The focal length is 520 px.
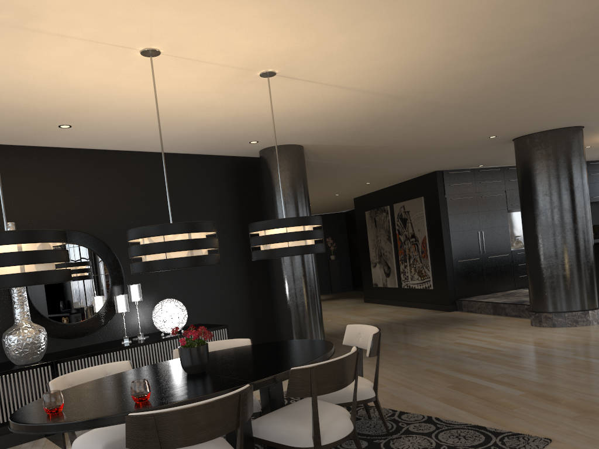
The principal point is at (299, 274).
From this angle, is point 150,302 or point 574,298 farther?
point 574,298

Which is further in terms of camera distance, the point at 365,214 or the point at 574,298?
the point at 365,214

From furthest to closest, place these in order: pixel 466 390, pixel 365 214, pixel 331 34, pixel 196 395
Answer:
pixel 365 214
pixel 466 390
pixel 331 34
pixel 196 395

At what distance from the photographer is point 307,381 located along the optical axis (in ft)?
9.40

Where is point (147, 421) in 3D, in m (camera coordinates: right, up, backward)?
(-0.67, -0.65, -2.27)

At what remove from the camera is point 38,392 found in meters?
4.26

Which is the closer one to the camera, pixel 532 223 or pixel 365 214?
pixel 532 223

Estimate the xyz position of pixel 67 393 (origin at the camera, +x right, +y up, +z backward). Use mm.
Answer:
(-1357, -698, -3021)

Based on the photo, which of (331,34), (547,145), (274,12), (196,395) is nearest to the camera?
(196,395)

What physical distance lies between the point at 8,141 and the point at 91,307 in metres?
1.71

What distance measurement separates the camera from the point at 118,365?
3.70 meters

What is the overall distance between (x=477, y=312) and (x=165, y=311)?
6319mm

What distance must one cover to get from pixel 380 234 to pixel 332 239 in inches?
220

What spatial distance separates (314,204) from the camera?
13853 mm

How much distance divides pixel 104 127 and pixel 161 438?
10.6 feet

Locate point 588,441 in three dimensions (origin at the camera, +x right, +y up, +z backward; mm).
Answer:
(1885, -1090, -3365)

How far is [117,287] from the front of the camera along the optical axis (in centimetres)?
533

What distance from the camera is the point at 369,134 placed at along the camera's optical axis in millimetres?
6059

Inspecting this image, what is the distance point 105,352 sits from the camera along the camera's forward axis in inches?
183

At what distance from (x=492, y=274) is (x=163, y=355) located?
7.42 m

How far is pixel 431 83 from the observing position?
4.37 metres

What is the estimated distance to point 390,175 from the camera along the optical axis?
389 inches

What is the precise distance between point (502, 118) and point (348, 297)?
31.8 ft
